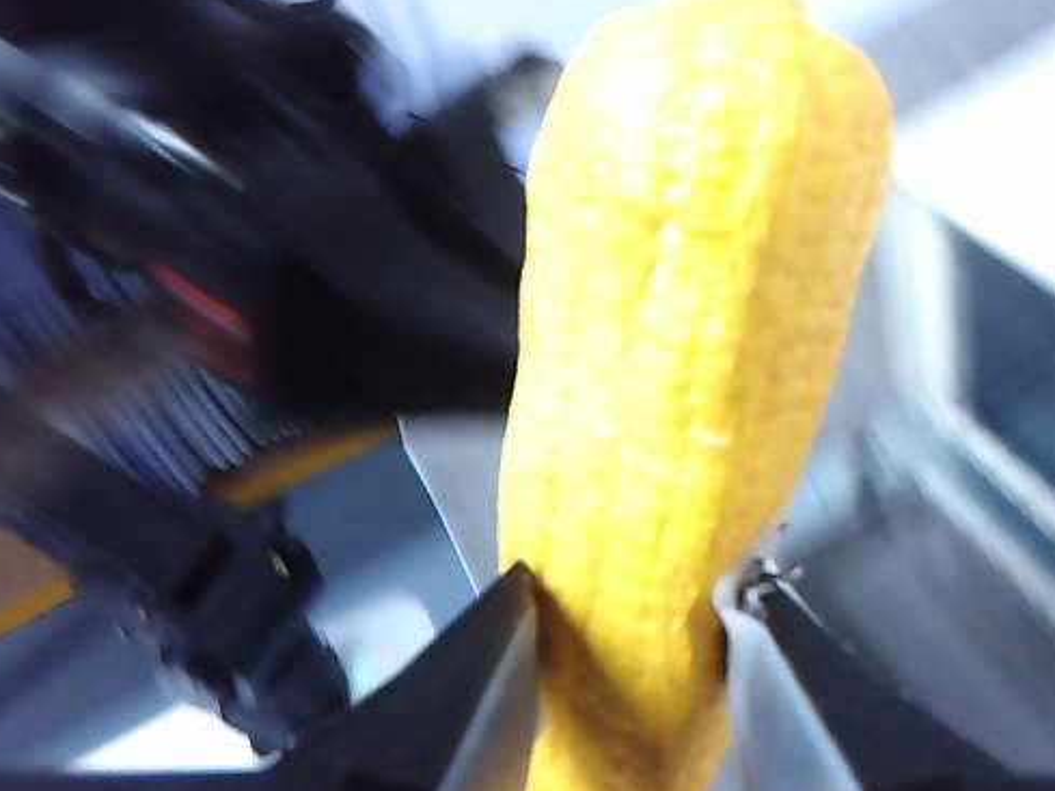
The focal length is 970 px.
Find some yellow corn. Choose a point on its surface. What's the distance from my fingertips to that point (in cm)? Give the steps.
Where the fingertips would meet: pixel (637, 587), depth: about 13.4 cm
Yellow corn: pixel (687, 317), depth: about 10.2 cm
Forward = object depth - fingertip depth = 10.2 - 13.4 = -3.2 cm
Right of the fingertips: about 0.5 cm
Down from the fingertips: about -3.5 cm
Distance = sqrt(forward^2 + right^2 + down^2) = sqrt((-3.2)^2 + 0.5^2 + (-3.5)^2) = 4.8 cm
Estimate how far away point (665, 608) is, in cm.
11.4
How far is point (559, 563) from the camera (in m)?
0.12
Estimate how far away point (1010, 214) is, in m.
0.41
